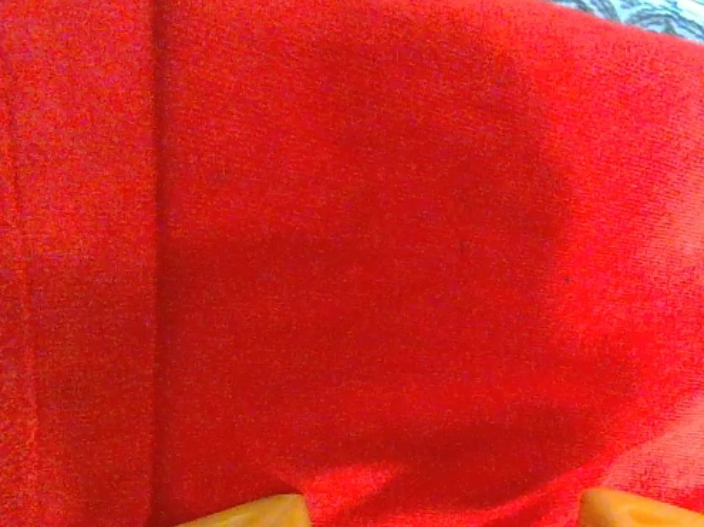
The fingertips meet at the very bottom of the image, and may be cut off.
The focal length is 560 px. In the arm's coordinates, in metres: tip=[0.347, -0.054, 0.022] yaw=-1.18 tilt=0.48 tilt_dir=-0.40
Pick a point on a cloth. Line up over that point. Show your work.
Cloth: pixel (400, 256)
Where the gripper would land: (438, 511)
Offset right in the image ≈ -0.005 m
Offset up in the image ≈ 0.044 m
Image right, in the arm's axes = (cos(yaw), sin(yaw)) = (cos(-1.18), sin(-1.18)) = (0.381, -0.925)
Image up, in the arm's axes = (-sin(yaw), cos(yaw)) = (0.925, 0.381)
Move = offset right × image right + offset up × image up = -0.005 × (0.381, -0.925) + 0.044 × (0.925, 0.381) = (0.039, 0.021) m
Target = tip + move = (0.347, -0.054) + (0.039, 0.021) = (0.386, -0.033) m
Length of the move = √(0.039² + 0.021²) = 0.044 m
Lined up before moving (within 0.02 m)? 0.044 ≥ 0.02, so no
